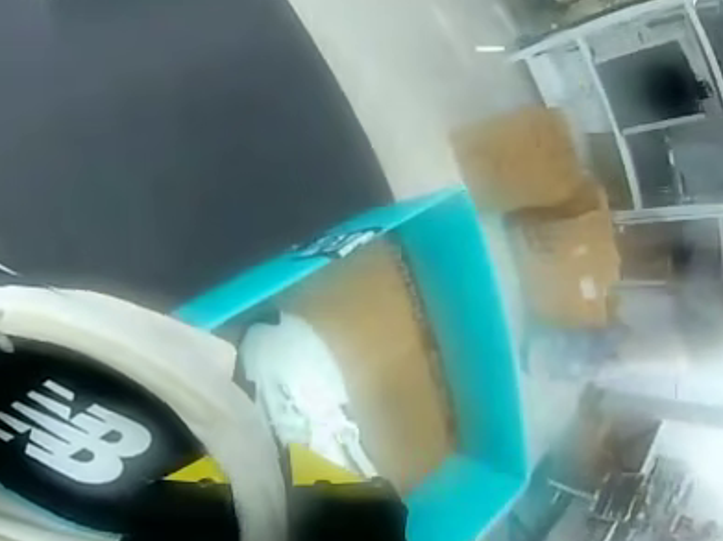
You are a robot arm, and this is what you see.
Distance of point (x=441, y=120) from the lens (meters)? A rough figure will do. 1.76 m from the camera.
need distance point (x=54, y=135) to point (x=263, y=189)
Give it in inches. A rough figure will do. roughly 9 in
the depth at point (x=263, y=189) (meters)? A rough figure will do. Somewhere near 0.41 m.
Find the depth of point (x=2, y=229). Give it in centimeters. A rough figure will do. Point (x=2, y=229) sits about 25 cm away.
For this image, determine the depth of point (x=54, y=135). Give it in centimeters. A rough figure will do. It's roughly 28 cm from the lens.
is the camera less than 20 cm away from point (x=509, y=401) no
